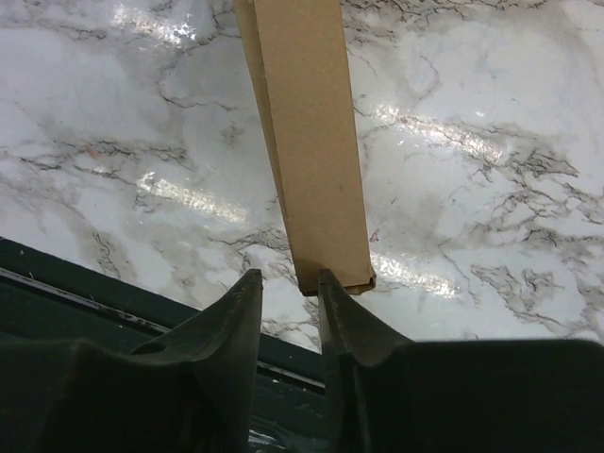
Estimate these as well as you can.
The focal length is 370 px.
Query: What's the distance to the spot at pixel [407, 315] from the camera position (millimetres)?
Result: The spot at pixel [407, 315] sits about 298 mm away.
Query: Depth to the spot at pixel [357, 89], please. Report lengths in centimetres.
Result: Roughly 25.8 cm from the viewpoint.
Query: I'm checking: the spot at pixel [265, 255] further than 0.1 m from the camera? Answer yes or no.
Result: yes
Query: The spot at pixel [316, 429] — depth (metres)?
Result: It's 0.328 m away.
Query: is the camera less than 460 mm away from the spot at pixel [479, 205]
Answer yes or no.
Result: yes
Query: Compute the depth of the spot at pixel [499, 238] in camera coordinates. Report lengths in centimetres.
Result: Depth: 28.1 cm.
